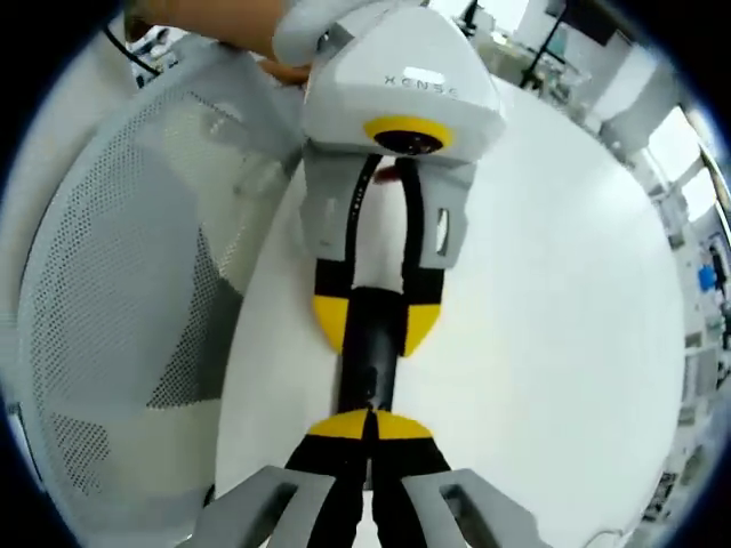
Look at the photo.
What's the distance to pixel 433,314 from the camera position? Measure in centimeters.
15.0 cm
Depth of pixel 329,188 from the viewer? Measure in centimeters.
11.9 cm
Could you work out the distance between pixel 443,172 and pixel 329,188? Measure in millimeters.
61 mm
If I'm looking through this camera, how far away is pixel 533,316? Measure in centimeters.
19.6 cm
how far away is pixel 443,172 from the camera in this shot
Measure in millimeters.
112 mm
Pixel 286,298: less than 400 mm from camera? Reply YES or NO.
YES
